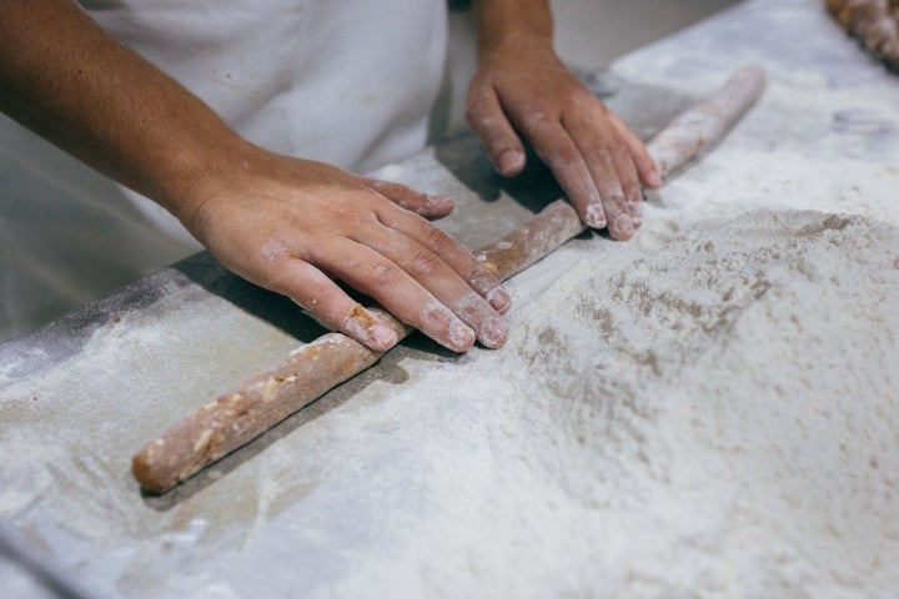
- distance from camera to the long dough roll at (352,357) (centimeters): 68
